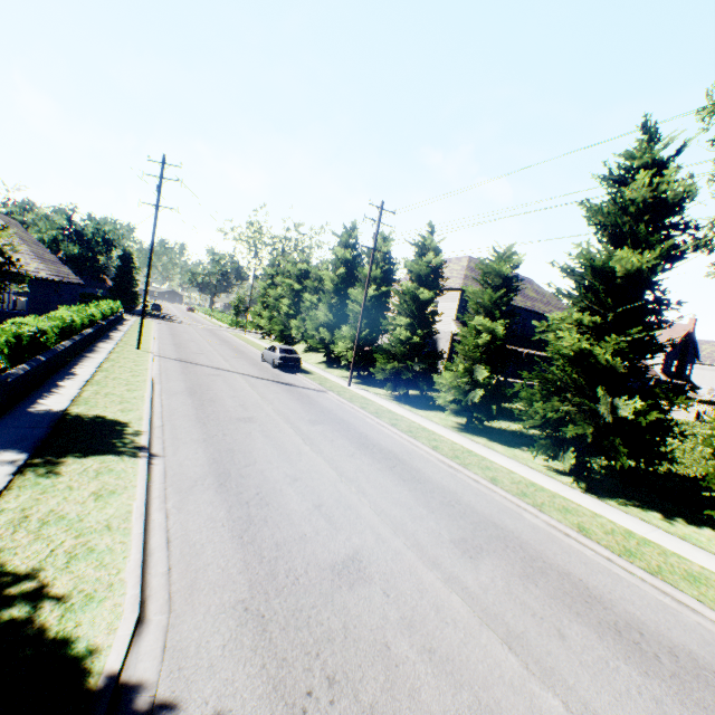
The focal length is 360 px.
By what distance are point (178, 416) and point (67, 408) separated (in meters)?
2.92

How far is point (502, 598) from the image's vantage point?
5836 millimetres

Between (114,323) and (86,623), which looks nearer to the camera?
(86,623)

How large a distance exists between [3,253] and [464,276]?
28112mm

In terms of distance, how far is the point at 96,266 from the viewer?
53562 millimetres

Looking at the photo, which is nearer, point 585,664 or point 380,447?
point 585,664

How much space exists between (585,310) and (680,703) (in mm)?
11201

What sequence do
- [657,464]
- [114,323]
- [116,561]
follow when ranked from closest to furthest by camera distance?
[116,561] < [657,464] < [114,323]

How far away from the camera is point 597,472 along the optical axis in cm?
1420

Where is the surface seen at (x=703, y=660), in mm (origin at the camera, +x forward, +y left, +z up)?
(5297, -5123, -4494)

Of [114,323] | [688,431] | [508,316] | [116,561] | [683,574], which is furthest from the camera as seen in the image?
[114,323]

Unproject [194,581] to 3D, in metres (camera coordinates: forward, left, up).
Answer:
(5.04, 2.29, -3.16)

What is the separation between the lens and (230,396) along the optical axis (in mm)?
15695

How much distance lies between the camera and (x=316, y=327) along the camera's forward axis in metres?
31.6

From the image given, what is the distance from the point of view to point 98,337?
963 inches

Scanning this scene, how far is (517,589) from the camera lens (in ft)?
20.1

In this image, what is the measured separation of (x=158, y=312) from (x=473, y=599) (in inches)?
3132

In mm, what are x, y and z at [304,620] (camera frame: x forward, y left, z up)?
(4688, 696, -3450)

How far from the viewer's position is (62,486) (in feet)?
21.4

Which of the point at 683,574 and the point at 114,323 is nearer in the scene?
the point at 683,574

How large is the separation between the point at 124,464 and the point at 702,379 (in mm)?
78712

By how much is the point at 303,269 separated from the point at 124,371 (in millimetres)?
27473

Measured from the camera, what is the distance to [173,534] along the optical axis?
595 centimetres
